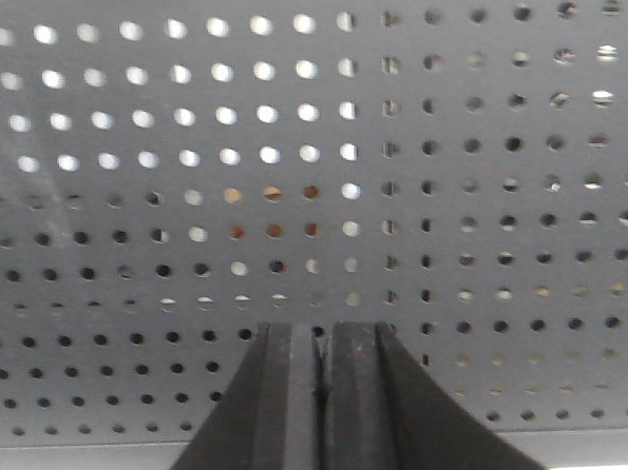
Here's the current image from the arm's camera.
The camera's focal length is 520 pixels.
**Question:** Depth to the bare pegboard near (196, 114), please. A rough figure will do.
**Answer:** Close to 8in.

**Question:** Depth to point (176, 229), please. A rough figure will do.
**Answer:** Close to 8in.

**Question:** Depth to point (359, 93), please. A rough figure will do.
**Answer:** Close to 8in.

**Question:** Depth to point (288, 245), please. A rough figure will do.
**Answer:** Close to 8in.

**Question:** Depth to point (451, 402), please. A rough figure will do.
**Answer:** Close to 3in.

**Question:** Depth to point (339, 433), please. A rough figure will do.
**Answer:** Close to 3in.

